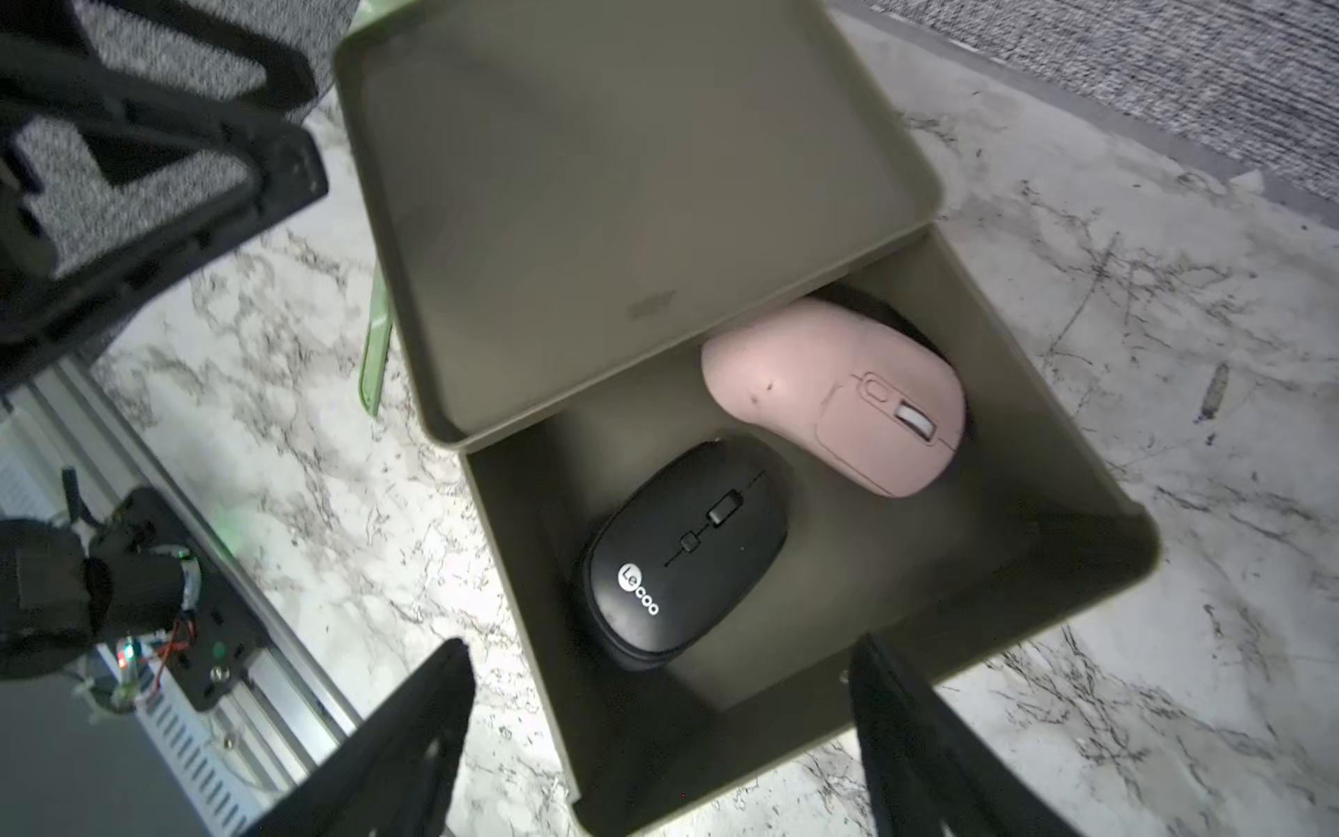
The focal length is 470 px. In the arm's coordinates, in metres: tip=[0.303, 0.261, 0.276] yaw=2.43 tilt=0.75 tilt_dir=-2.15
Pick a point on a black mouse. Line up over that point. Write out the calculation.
Black mouse: at (690, 542)
Where the gripper would land: (683, 618)
Offset right in the picture ~ 0.004 m
Offset up in the picture ~ 0.026 m
Picture right, in the arm's axes = (cos(yaw), sin(yaw)) = (cos(2.43), sin(2.43)) = (-0.757, 0.653)
Picture up, in the arm's axes = (-sin(yaw), cos(yaw)) = (-0.653, -0.757)
Move = offset right * picture right + offset up * picture up = 0.004 * (-0.757, 0.653) + 0.026 * (-0.653, -0.757) = (-0.020, -0.017) m
New position = tip + move = (0.303, 0.261) + (-0.020, -0.017) = (0.283, 0.244) m
Distance to move = sqrt((-0.020)**2 + (-0.017)**2) = 0.026 m
Lined up before moving (within 0.02 m)? 0.026 >= 0.02, so no
